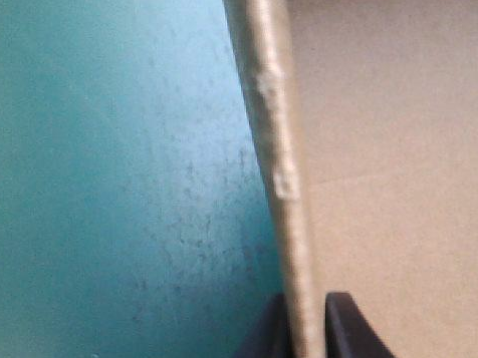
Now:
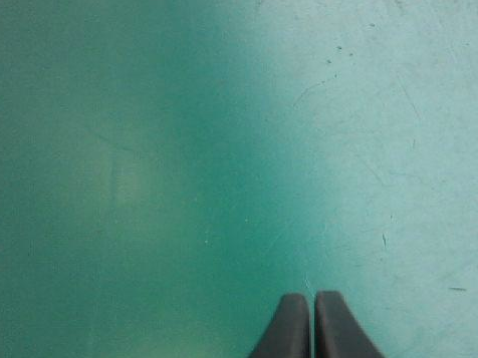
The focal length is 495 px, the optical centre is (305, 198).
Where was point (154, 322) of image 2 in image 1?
out of view
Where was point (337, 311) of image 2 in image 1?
on the gripper
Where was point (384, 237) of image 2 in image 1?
out of view
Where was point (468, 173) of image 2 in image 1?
out of view
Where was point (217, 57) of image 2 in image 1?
out of view
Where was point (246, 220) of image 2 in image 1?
out of view
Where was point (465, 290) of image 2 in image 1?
out of view
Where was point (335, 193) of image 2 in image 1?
out of view
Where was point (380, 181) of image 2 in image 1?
out of view
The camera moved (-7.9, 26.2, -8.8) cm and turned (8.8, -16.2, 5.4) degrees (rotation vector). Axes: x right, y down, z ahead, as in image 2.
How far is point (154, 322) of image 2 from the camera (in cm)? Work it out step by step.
Same point in image 1: out of view, so can't triangulate
Estimated depth ~ 31.4 cm
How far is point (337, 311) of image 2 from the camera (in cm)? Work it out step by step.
Same point in image 1: it moves with the camera, so can't triangulate
Estimated depth ~ 10.4 cm
